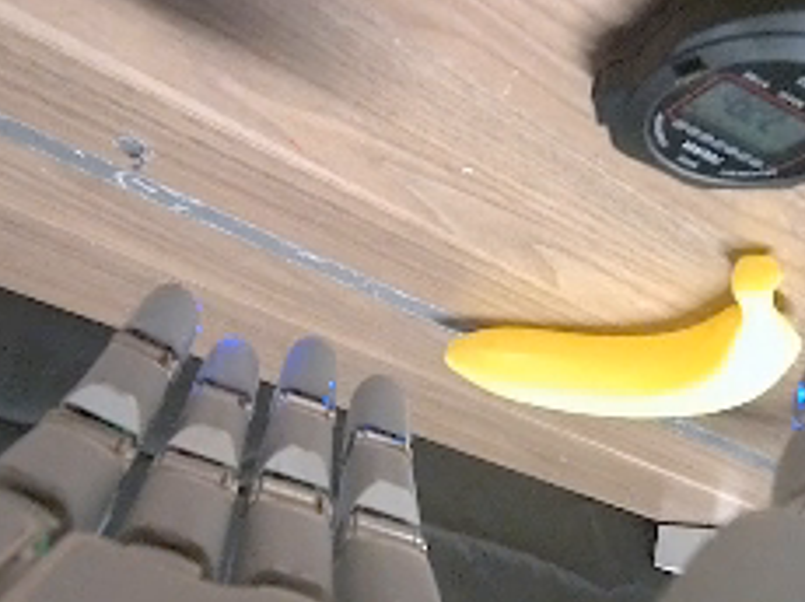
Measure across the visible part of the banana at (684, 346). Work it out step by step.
Physical size ≈ 12.9 cm
Opposite edges: (504, 397), (787, 318)
Apparent size = √((787 − 504)² + (397 − 318)²) = 294 px
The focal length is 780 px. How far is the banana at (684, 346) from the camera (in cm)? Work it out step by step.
Depth = focal length × physical size / apparent size = 780 × 12.9 / 294 = 34.2 cm
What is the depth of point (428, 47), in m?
0.205
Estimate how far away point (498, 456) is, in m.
0.701
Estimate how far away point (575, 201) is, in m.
0.261
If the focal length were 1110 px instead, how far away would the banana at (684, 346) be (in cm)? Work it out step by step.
Depth = focal length × physical size / apparent size = 1110 × 12.9 / 294 = 48.7 cm
